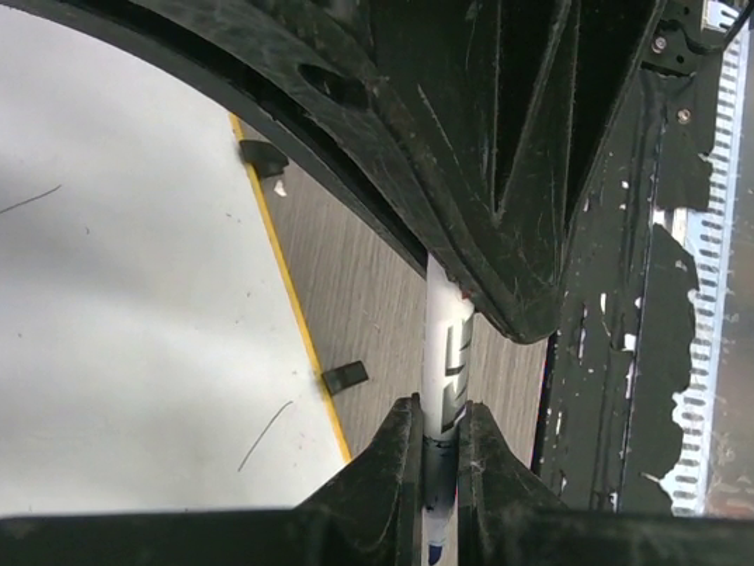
**Give me the fingertip distance to the yellow strip seen at (278,256).**
23.6 cm

